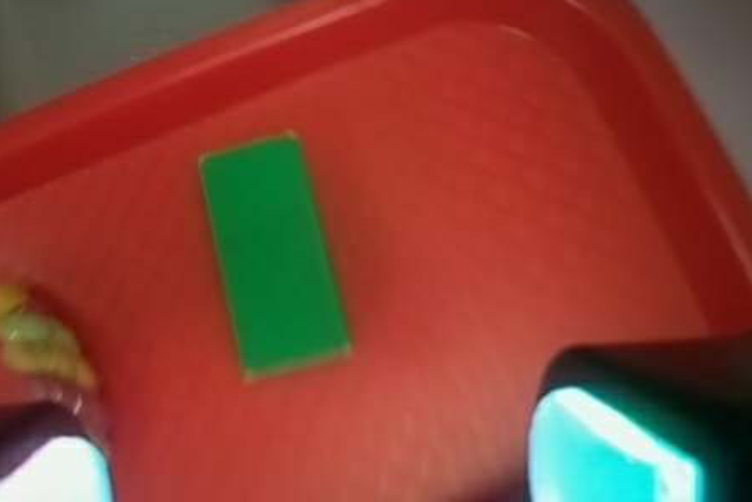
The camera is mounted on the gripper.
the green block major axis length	0.063 metres
